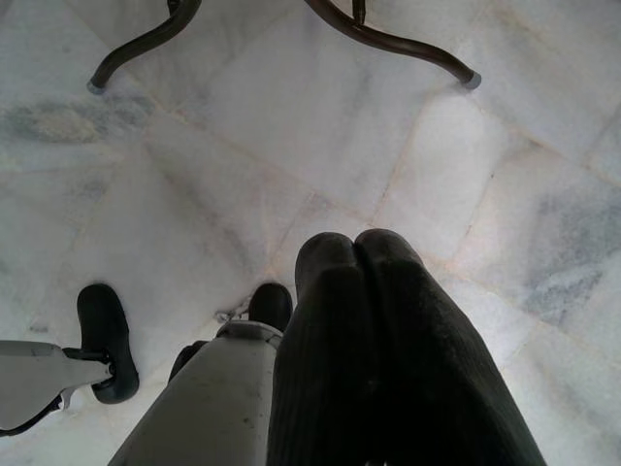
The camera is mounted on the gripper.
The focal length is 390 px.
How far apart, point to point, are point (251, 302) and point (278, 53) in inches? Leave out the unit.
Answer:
15.4
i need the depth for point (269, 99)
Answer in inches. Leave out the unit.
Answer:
24.3
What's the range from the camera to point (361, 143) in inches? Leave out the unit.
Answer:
24.3
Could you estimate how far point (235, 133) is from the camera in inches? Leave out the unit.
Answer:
24.4
